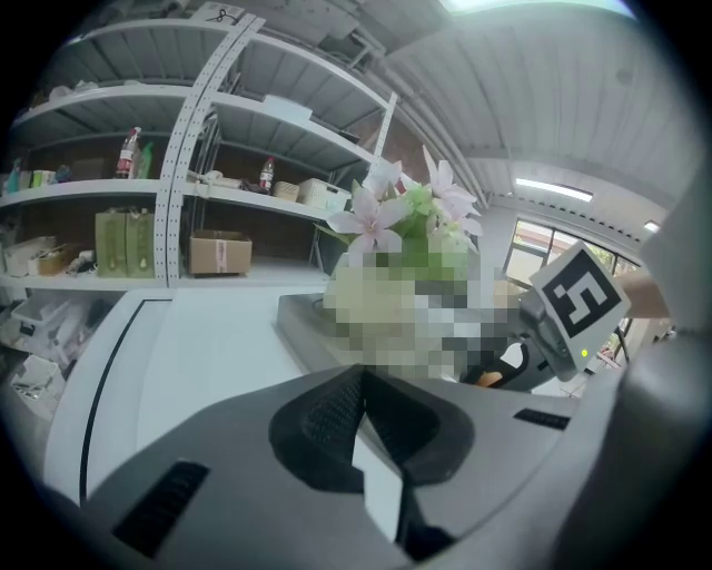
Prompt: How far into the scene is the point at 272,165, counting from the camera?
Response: Roughly 71.8 centimetres.

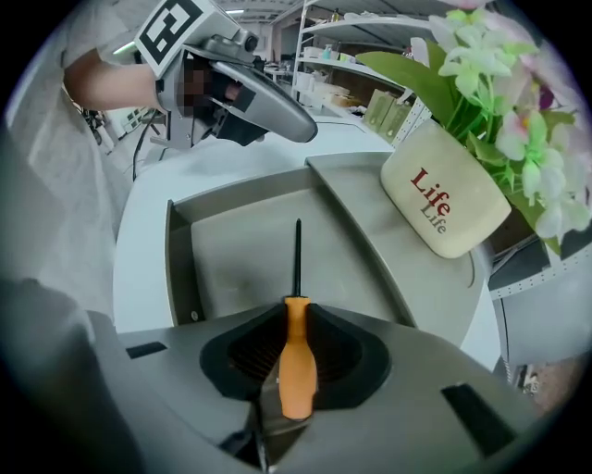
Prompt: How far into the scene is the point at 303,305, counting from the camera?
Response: Roughly 10.5 centimetres.

